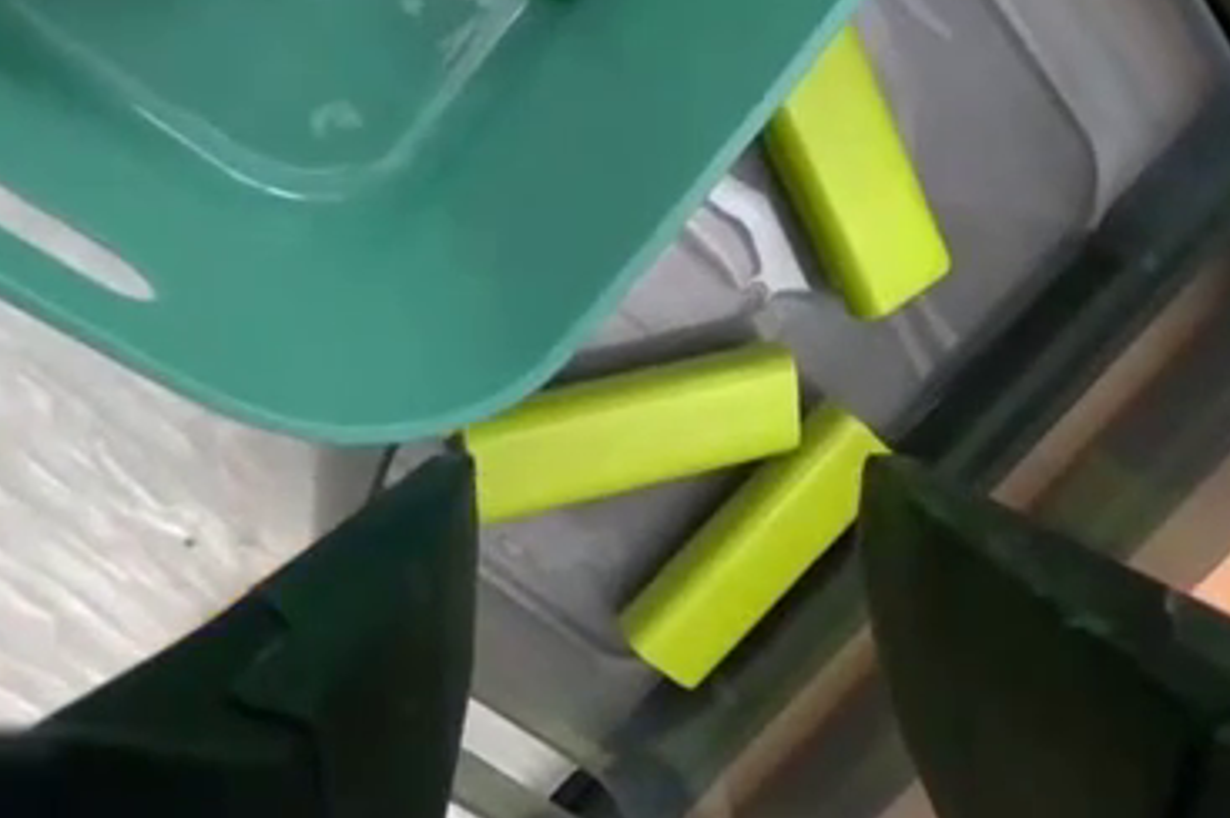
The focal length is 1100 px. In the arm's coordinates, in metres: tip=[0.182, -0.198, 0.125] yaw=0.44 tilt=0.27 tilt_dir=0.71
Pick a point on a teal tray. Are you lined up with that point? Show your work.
Teal tray: pixel (480, 229)
Where the gripper would land: (532, 353)
Offset right in the picture ≈ 0.001 m
Offset up in the picture ≈ 0.011 m
Picture right, in the arm's axes = (cos(yaw), sin(yaw)) = (cos(0.44), sin(0.44)) = (0.905, 0.426)
Picture up, in the arm's axes = (-sin(yaw), cos(yaw)) = (-0.426, 0.905)
Move = offset right × picture right + offset up × picture up = 0.001 × (0.905, 0.426) + 0.011 × (-0.426, 0.905) = (-0.004, 0.010) m
Goal = tip + move = (0.182, -0.198) + (-0.004, 0.010) = (0.178, -0.188) m
Length of the move = √((-0.004)² + 0.010²) = 0.011 m
Lined up (within 0.02 m)? 0.011 < 0.02, so yes
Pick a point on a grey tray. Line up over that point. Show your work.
Grey tray: pixel (1087, 162)
Where the gripper would land: (532, 353)
Offset right in the picture ≈ 0.164 m
Offset up in the picture ≈ 0.011 m
Picture right, in the arm's axes = (cos(yaw), sin(yaw)) = (cos(0.44), sin(0.44)) = (0.905, 0.426)
Picture up, in the arm's axes = (-sin(yaw), cos(yaw)) = (-0.426, 0.905)
Move = offset right × picture right + offset up × picture up = 0.164 × (0.905, 0.426) + 0.011 × (-0.426, 0.905) = (0.144, 0.080) m
Goal = tip + move = (0.182, -0.198) + (0.144, 0.080) = (0.326, -0.118) m
Length of the move = √(0.144² + 0.080²) = 0.165 m
Lined up to begin with (within 0.02 m)? 0.165 ≥ 0.02, so no
